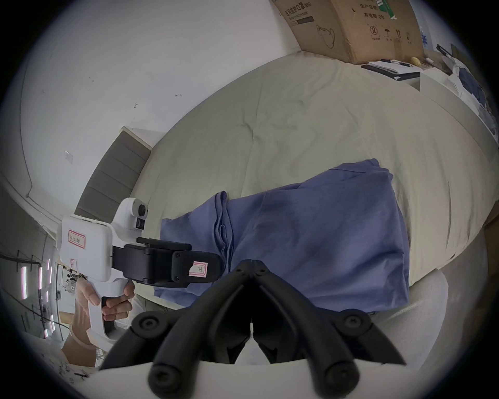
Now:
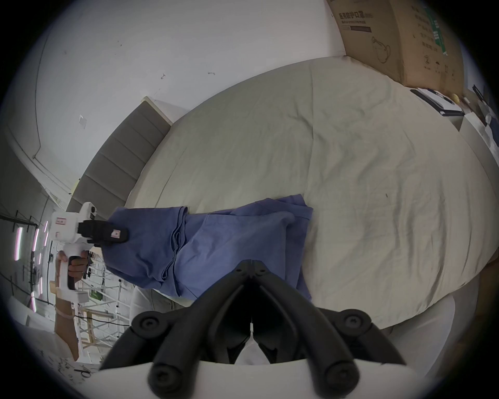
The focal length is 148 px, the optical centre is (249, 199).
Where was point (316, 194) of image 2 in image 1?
[251, 191]
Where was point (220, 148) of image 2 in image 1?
[184, 166]
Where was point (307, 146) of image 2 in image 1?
[247, 150]
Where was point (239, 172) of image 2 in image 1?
[197, 185]
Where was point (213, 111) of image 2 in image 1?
[182, 132]
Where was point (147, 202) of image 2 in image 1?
hidden
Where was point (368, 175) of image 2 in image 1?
[301, 162]
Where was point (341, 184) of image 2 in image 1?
[273, 177]
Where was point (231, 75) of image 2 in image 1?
[196, 93]
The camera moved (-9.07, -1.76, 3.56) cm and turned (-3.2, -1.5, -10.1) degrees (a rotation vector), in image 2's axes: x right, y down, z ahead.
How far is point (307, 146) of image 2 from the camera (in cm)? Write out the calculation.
In image 1: (247, 150)
Lens distortion: too large to triangulate
Estimated depth: about 26.9 cm
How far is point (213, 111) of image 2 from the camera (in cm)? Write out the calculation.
In image 1: (182, 132)
Lens distortion: too large to triangulate
Estimated depth: about 65.8 cm
